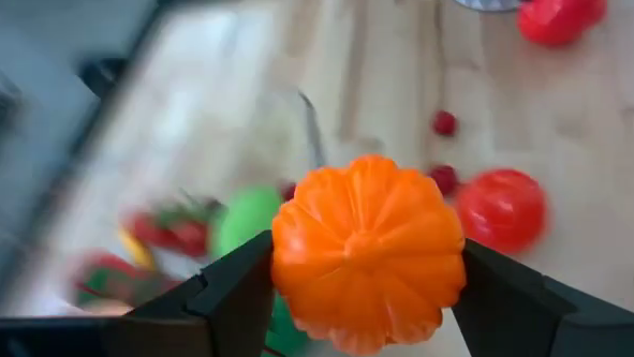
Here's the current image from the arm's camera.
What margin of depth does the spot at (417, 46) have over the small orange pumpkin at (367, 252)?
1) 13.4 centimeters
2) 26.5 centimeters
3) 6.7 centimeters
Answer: 2
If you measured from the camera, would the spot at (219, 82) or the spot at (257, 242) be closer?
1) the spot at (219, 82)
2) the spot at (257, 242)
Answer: 2
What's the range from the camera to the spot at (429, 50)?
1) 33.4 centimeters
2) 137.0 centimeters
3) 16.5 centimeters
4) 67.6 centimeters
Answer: 1
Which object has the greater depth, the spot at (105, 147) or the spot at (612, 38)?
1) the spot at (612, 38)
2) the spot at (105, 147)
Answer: 2
